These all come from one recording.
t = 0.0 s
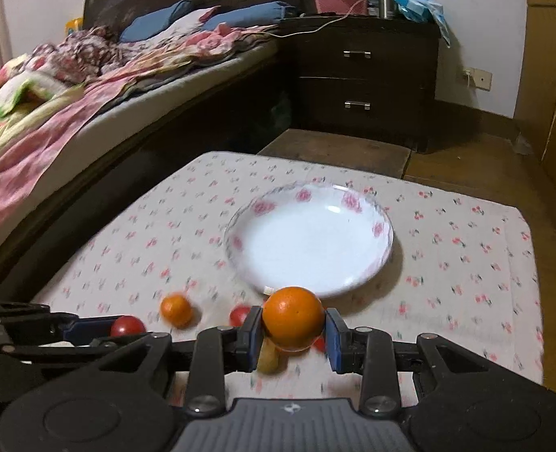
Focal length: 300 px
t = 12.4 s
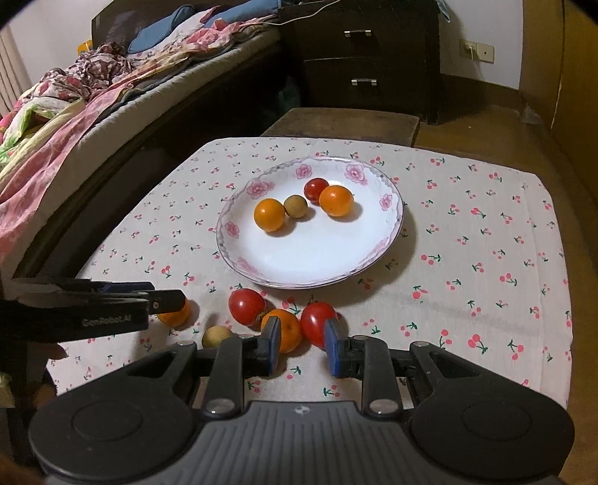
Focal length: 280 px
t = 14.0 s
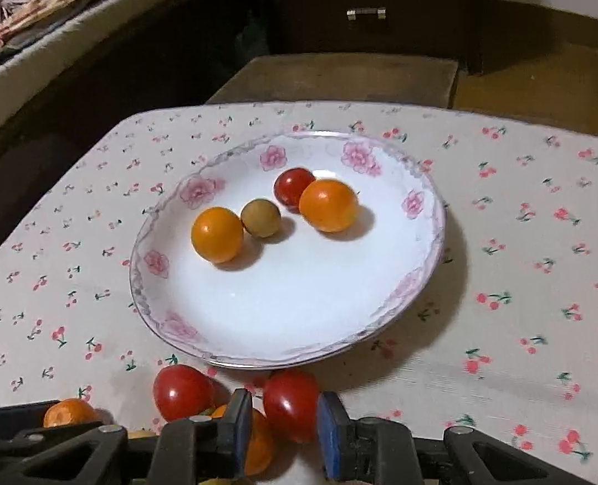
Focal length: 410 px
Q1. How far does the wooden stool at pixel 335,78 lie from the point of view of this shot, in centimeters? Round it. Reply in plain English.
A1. The wooden stool at pixel 335,78 appears at a camera distance of 45cm.

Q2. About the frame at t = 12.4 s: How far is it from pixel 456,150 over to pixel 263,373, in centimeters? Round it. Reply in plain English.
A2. Pixel 263,373 lies at a distance from pixel 456,150 of about 98cm.

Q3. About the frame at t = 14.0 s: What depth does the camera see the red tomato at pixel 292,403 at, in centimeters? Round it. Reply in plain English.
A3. The red tomato at pixel 292,403 appears at a camera distance of 15cm.

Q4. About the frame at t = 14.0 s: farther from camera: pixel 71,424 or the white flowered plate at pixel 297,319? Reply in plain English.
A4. Of the pair pixel 71,424 and the white flowered plate at pixel 297,319, the one farther out is the white flowered plate at pixel 297,319.

